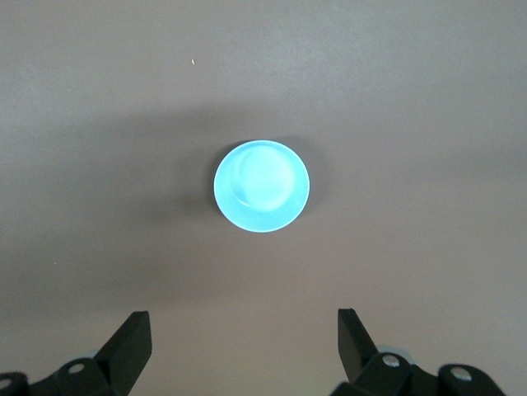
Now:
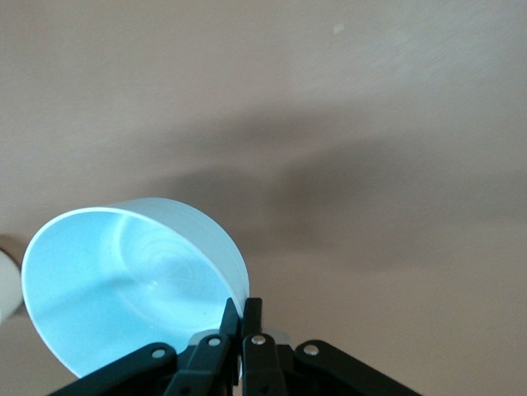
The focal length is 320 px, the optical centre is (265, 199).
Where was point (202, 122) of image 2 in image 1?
[100, 109]
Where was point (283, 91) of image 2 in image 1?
[159, 94]
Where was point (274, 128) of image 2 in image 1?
[153, 118]
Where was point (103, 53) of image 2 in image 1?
[17, 48]
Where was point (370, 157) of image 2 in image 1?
[215, 141]
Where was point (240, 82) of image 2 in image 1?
[129, 84]
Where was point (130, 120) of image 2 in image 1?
[41, 102]
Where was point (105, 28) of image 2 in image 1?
[20, 30]
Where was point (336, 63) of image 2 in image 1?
[193, 80]
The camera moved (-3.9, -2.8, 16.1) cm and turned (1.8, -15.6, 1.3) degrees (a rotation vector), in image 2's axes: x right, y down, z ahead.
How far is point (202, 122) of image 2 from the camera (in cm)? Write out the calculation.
Same point in image 1: (100, 109)
Lens distortion: small
With the camera's turn undone = (100, 109) rotated by (-1.8, 15.6, -1.3) degrees = (198, 130)
Parallax in y = 130 − 122 = 8 px, too small to triangulate
Depth by eye ≈ 29.0 cm
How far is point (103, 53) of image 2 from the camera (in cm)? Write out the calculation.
Same point in image 1: (17, 48)
Lens distortion: small
With the camera's turn undone = (17, 48) rotated by (-1.8, 15.6, -1.3) degrees = (134, 85)
Parallax in y = 85 − 53 = 32 px
Pixels from centre = 85 − 199 = -114 px
Depth = (focal length × move down − pixels from centre × move ahead) / parallax = (320 × (-2.8) − (-114) × 16.1) / 32 = (-896 − (-1835.4)) / 32 = 939.4 / 32 = 29.4 cm
